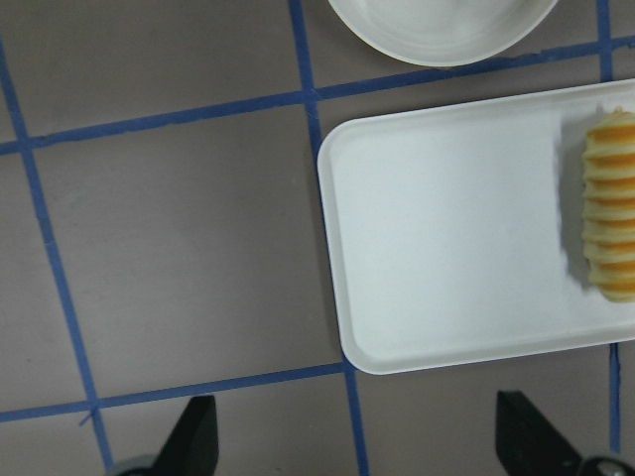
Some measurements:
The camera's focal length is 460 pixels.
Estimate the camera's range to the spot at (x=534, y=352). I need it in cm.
The camera is 41.4 cm from the spot at (x=534, y=352).
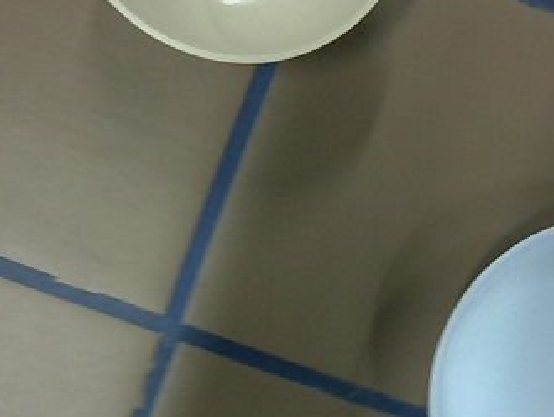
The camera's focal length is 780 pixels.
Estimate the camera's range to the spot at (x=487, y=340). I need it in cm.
The camera is 42.3 cm from the spot at (x=487, y=340).
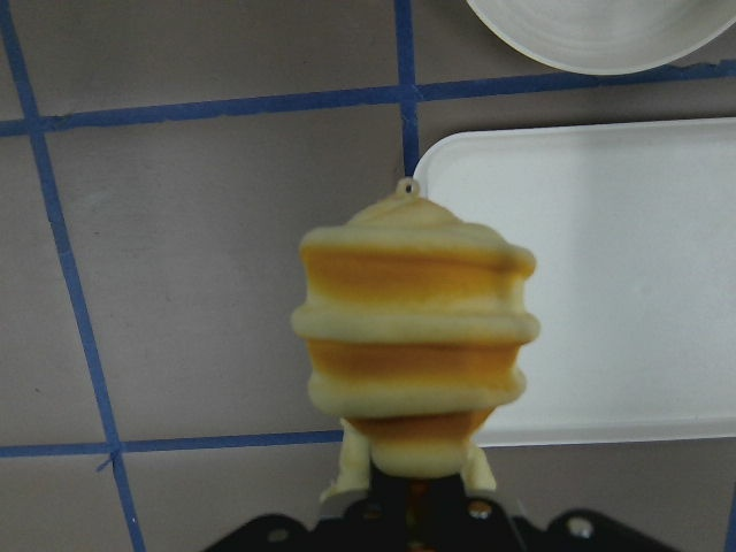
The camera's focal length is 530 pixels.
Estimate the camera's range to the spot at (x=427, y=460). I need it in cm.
The camera is 12.1 cm from the spot at (x=427, y=460).
